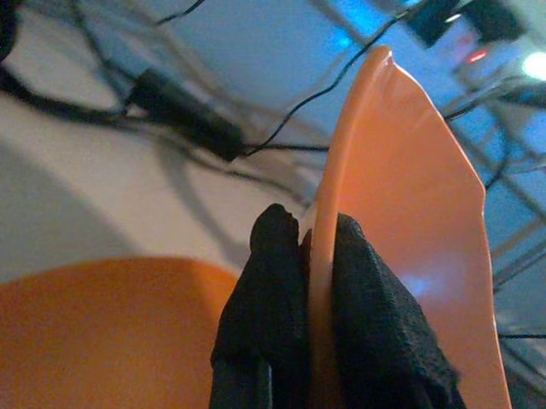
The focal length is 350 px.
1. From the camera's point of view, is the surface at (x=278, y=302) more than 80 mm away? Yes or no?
no
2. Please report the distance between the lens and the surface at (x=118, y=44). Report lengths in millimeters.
I'd say 381 mm.
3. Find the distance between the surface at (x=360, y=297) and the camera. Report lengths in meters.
Roughly 0.060 m from the viewpoint.
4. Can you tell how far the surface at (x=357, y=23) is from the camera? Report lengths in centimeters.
It's roughly 37.2 cm from the lens.
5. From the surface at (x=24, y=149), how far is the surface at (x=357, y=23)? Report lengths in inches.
About 13.4 in, straight-line.
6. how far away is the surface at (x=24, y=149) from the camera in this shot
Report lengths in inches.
I'd say 8.7 in.
